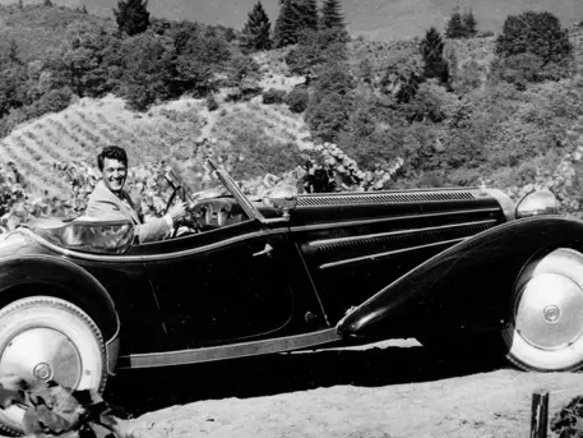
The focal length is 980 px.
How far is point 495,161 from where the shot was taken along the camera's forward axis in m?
53.0

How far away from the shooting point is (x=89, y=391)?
228 centimetres

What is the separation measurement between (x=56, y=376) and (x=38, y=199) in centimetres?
489

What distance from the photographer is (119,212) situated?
5.84 metres

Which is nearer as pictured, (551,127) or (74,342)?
(74,342)

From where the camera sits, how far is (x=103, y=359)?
16.7ft

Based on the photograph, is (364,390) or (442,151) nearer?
(364,390)

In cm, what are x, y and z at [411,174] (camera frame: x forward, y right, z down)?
(5085, 617, -231)

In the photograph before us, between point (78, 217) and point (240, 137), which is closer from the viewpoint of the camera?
point (78, 217)

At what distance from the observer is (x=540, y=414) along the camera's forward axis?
9.19 ft

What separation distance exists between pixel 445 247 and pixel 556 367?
0.96 meters

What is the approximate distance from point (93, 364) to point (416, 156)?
5424 centimetres

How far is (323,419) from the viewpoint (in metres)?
5.09

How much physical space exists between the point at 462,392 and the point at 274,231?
1399 mm

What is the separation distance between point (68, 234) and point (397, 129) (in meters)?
62.1

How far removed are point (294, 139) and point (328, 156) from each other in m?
61.4

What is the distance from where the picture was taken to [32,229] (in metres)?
5.49

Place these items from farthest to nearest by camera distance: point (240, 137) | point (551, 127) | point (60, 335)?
point (240, 137), point (551, 127), point (60, 335)

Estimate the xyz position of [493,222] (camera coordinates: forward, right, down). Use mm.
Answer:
(6411, 1299, 23)

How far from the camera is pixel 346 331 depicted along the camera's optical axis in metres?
5.58

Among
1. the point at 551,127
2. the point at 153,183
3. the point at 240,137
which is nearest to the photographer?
the point at 153,183

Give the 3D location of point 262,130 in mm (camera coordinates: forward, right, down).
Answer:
(74380, -2244, -6722)

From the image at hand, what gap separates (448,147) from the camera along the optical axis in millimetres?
59830
